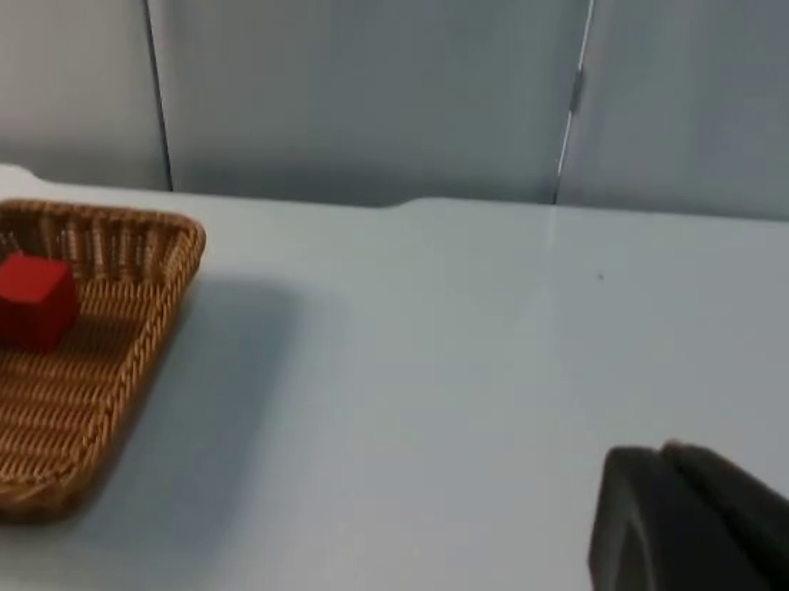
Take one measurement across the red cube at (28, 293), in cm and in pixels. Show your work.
Actual size ≈ 7.0 cm
Edge pixels: (19, 347), (35, 258)
Size in the image = √((35 − 19)² + (347 − 258)²) = 90 px
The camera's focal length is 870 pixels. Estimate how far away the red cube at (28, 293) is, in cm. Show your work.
Distance from the camera = focal length × actual size / size in the image = 870 × 7.0 / 90 = 67.7 cm
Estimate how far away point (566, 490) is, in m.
0.57
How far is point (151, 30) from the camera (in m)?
0.85
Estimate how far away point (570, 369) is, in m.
0.66
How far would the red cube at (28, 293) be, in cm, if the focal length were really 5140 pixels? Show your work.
Distance from the camera = focal length × actual size / size in the image = 5140 × 7.0 / 90 = 399.8 cm
